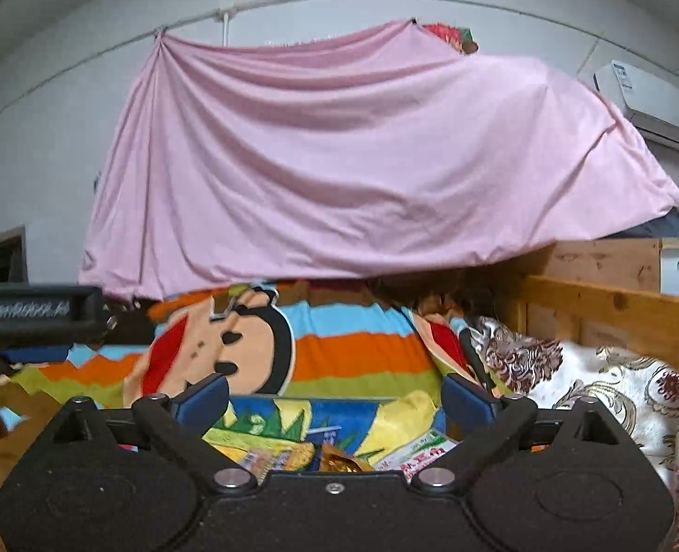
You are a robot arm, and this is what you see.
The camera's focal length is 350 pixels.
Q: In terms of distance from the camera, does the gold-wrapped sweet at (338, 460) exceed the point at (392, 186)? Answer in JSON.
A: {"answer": false}
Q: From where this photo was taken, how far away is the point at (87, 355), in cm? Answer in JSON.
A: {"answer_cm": 60.2}
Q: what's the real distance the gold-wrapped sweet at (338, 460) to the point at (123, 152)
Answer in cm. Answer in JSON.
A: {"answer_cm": 105.3}
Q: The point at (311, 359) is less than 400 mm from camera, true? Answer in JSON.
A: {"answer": false}
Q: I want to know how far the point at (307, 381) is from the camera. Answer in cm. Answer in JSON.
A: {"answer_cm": 52.6}
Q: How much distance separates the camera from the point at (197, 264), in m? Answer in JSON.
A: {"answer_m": 0.800}
